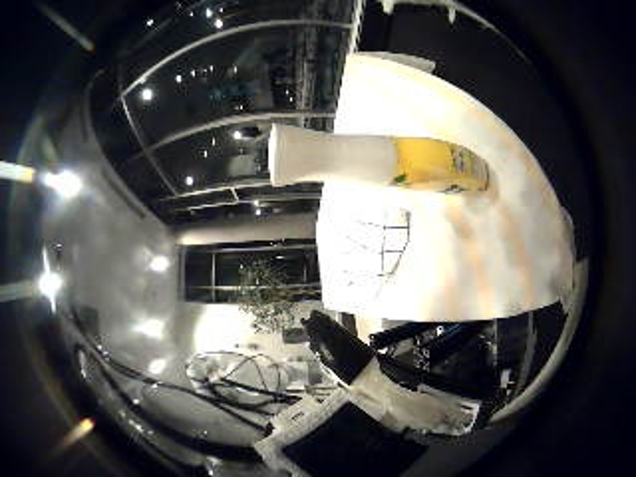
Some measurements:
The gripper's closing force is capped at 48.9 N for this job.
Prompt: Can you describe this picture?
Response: A fisheye view, turned on its side, shows a white and yellow container on a pale tabletop in a room with large dark windows, bright ceiling lights, a plant and loose cables.

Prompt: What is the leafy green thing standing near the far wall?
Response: A plant

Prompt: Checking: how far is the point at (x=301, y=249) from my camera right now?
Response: around 3.53 metres

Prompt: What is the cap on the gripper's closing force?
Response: The closing force is capped at 48.9 N.

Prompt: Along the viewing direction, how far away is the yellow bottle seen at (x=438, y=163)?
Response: around 0.10 metres

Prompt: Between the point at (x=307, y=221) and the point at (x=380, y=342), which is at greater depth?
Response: the point at (x=307, y=221)

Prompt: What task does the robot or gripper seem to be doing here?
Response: Handling an item at a table

